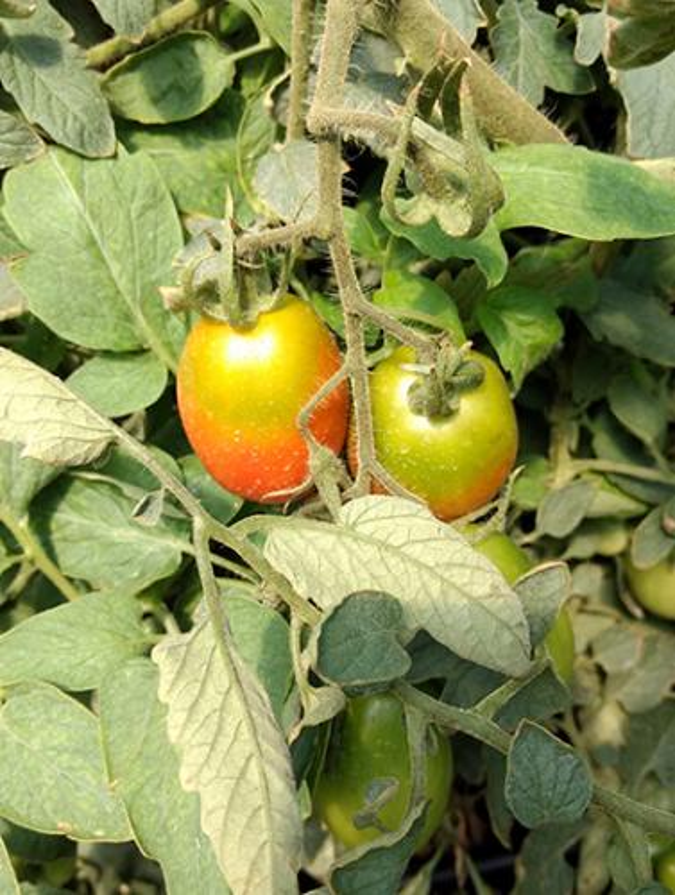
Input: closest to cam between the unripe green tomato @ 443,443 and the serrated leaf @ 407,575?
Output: The serrated leaf
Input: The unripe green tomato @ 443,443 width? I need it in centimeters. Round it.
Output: 5 cm
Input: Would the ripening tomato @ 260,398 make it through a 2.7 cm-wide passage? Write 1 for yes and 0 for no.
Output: 0
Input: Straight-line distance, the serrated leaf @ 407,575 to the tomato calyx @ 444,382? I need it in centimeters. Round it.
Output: 9 cm
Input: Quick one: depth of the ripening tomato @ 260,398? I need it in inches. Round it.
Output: 21 in
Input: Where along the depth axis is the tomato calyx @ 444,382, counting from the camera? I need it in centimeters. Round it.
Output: 55 cm
